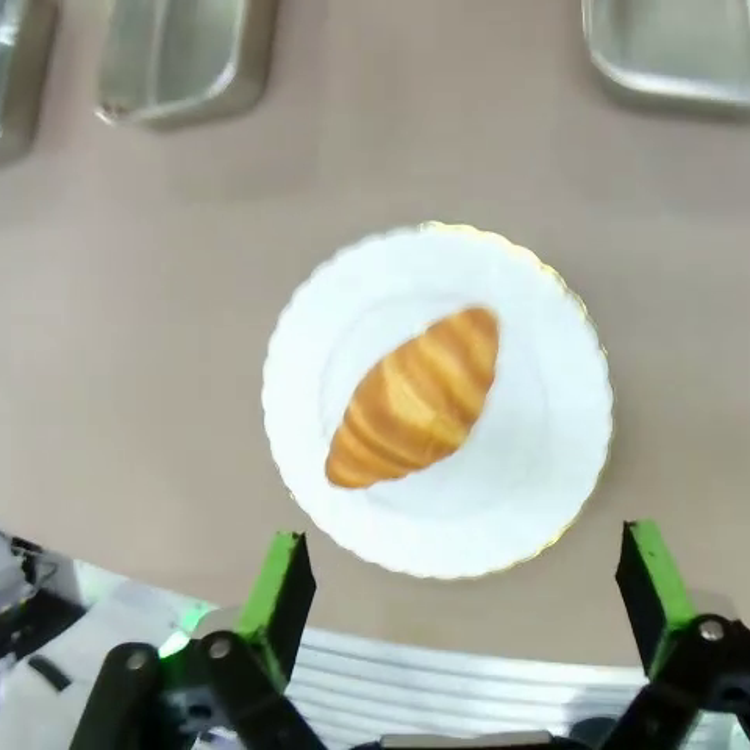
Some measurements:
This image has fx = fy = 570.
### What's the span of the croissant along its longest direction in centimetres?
12.7 cm

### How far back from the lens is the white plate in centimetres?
35.1 cm

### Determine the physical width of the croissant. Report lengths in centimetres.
6.7 cm

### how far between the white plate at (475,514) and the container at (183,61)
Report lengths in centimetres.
39.9 cm

